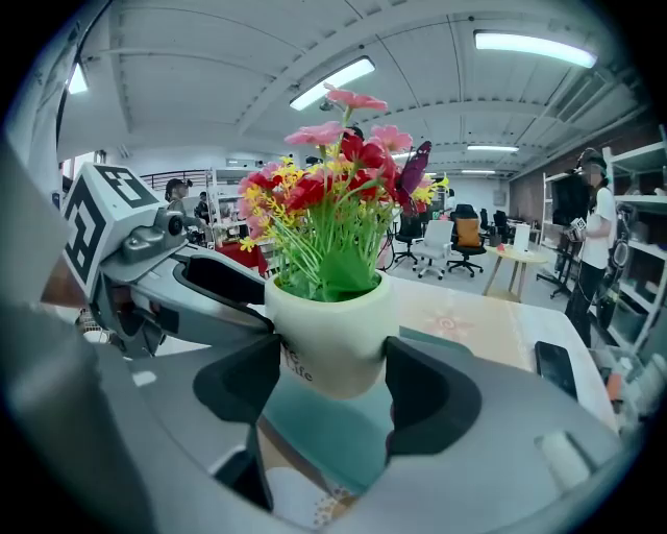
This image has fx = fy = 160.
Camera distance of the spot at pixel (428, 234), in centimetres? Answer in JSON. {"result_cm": 237.2}
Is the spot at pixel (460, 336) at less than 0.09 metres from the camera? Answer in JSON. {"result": false}
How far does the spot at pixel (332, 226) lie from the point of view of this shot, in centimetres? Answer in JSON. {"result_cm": 9.5}
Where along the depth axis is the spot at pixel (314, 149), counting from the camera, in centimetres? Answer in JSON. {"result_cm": 353.1}
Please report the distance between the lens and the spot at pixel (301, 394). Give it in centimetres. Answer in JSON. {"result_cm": 16.7}
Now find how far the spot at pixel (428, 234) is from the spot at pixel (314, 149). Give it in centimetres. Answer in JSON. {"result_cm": 338.8}
